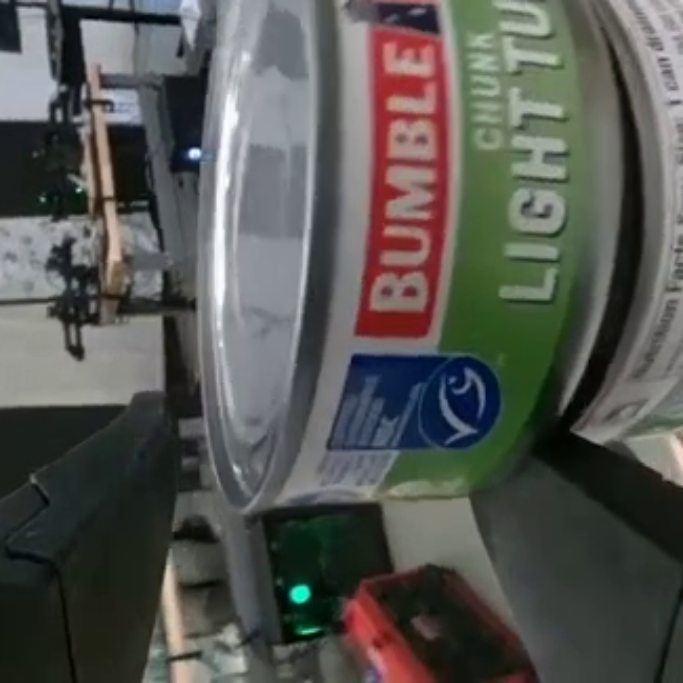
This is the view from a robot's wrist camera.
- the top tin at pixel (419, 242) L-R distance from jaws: Right by 0.8 cm
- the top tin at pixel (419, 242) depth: 7.5 cm
